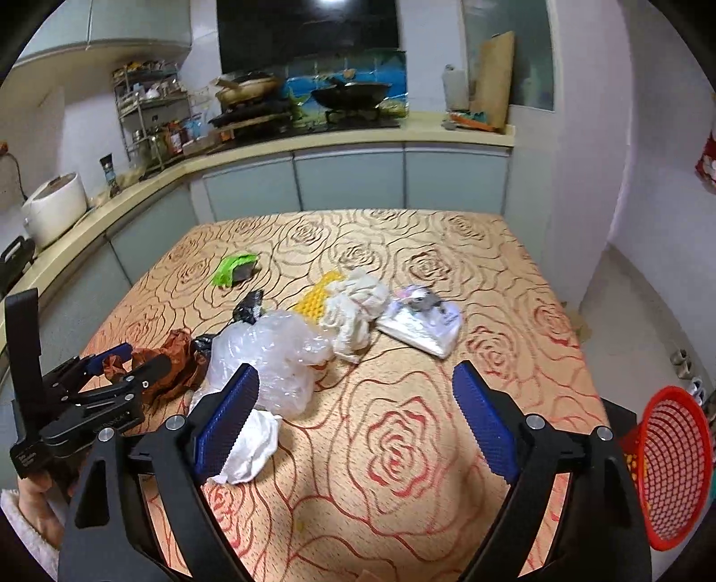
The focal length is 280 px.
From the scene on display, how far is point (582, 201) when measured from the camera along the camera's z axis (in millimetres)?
568

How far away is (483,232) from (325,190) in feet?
2.046

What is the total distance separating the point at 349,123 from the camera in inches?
36.36

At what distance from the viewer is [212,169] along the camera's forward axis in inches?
32.67

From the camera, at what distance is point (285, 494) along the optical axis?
5.94 inches

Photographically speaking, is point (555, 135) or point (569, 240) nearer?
point (555, 135)

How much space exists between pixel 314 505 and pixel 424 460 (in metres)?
0.083

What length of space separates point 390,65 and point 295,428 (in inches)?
57.48

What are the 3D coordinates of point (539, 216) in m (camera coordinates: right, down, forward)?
(0.548, -0.233, 0.666)

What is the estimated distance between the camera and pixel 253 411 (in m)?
0.170

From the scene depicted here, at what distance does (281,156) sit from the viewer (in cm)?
81.6

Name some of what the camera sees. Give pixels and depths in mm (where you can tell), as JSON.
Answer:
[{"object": "rice cooker", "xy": [54, 208]}, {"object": "white cloth", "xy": [358, 305], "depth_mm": 245}, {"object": "clear bag", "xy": [273, 354]}, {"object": "red mesh basket", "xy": [671, 466]}, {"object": "silver packet", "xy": [421, 323], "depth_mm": 239}]

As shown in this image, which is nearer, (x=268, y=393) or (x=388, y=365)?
(x=268, y=393)

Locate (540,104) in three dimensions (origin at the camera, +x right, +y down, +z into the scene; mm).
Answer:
(528, -543, 510)

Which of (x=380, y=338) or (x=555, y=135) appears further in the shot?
(x=555, y=135)

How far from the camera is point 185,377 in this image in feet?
0.698

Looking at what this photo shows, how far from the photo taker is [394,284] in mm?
321

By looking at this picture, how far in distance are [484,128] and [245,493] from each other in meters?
1.094
